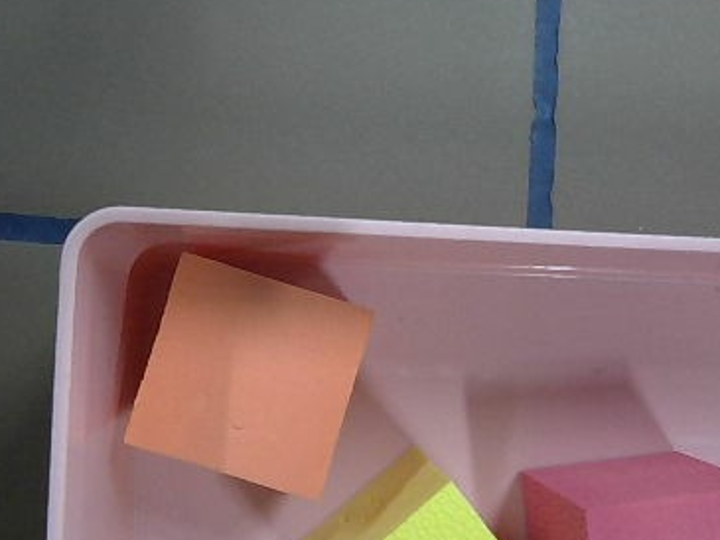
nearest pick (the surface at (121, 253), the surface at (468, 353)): the surface at (121, 253)
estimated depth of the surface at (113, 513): 12.0 inches
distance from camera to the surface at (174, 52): 13.4 inches
